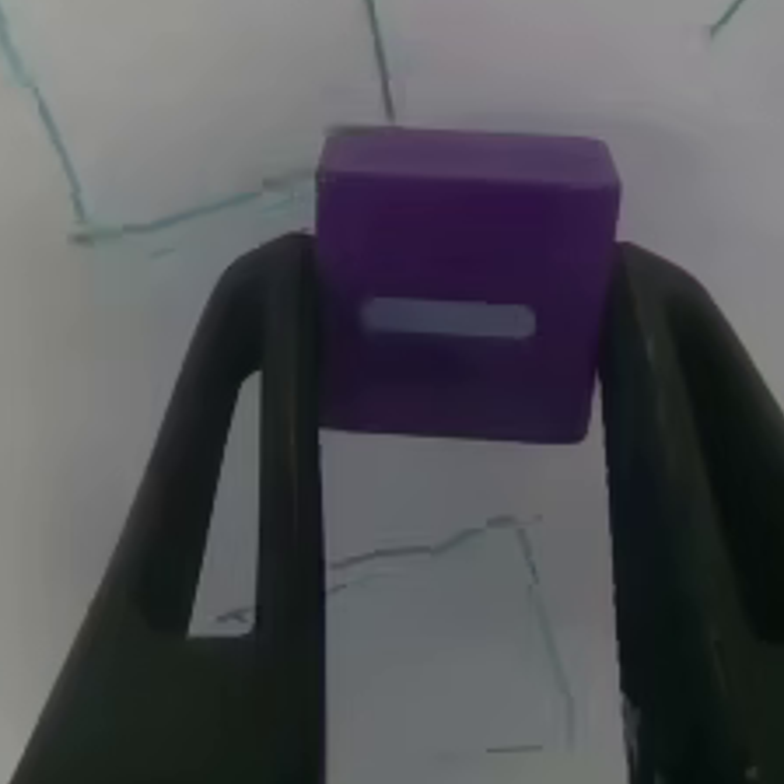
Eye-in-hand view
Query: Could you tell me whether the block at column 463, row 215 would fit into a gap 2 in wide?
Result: yes
